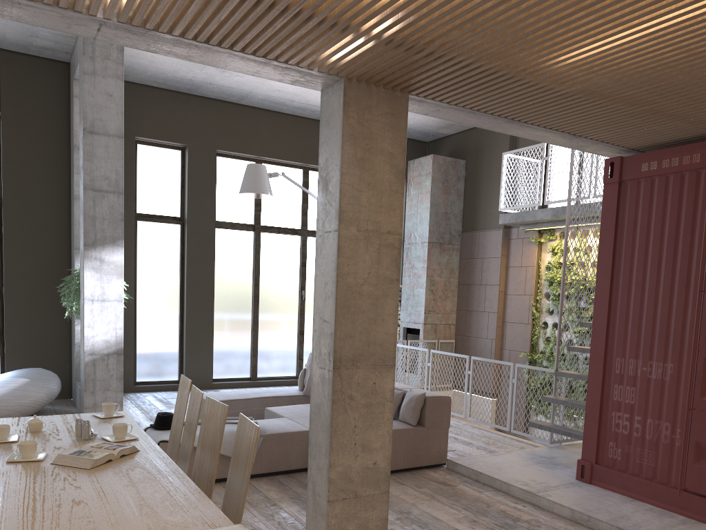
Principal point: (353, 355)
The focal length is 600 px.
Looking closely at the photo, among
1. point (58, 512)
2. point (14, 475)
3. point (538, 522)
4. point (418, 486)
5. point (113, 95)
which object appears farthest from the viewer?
point (113, 95)

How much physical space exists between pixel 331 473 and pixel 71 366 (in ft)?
22.5

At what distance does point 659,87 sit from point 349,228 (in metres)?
2.20

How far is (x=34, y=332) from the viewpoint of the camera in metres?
9.26

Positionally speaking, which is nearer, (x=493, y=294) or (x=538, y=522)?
(x=538, y=522)

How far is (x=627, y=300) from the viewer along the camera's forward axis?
5532 millimetres

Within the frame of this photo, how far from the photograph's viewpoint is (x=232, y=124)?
1075 centimetres

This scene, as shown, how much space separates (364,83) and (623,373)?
11.4 ft

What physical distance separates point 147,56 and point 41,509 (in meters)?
8.10

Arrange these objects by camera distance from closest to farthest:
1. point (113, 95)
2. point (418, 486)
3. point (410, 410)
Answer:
point (418, 486) → point (410, 410) → point (113, 95)

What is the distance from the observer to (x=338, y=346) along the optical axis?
13.7 ft

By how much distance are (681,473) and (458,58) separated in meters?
3.67

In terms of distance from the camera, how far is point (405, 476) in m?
6.22

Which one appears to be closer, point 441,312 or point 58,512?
point 58,512

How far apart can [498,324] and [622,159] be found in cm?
578

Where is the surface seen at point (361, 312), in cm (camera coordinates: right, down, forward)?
(6, -30, 425)

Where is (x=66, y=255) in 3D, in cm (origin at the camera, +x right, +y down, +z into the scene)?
(-444, -155, 936)

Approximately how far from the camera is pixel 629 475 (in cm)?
551

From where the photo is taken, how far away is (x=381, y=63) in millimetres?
3766

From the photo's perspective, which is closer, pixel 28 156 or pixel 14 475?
pixel 14 475

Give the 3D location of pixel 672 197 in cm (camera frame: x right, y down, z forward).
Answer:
(272, -135, 515)

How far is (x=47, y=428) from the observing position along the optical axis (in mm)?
3977

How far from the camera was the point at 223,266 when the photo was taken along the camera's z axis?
11.2m
